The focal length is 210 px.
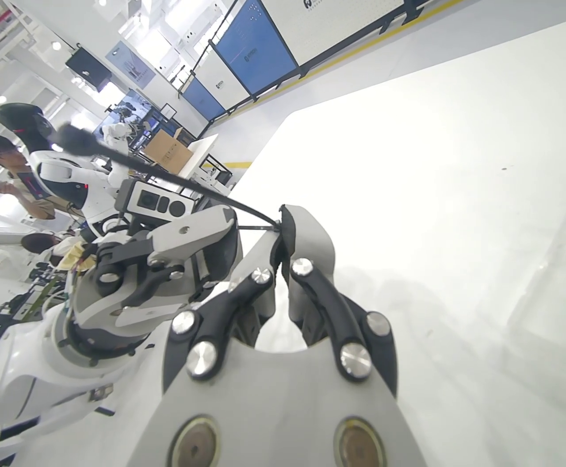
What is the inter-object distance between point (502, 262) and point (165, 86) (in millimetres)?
5456

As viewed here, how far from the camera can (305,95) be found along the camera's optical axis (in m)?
2.275

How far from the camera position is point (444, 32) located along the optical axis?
136.8 centimetres

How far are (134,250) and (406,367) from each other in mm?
227

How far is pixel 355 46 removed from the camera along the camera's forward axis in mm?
2076

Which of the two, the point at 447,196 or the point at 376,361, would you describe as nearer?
the point at 376,361

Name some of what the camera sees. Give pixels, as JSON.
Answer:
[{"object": "thin black zip tie", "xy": [177, 182]}]

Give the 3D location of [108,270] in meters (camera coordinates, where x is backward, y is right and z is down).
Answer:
(-0.109, -0.099, 0.027)

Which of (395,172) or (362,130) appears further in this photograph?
(362,130)

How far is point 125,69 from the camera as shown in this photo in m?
3.662

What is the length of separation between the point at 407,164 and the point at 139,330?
0.350 meters

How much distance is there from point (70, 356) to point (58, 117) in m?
5.824

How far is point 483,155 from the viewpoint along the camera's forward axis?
8.78 inches

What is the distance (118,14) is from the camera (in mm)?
3459

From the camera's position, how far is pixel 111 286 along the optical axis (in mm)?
115

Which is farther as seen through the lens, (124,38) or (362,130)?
(124,38)

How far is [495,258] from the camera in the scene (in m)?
0.174

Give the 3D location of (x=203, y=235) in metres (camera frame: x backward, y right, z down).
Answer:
(-0.115, -0.048, 0.008)
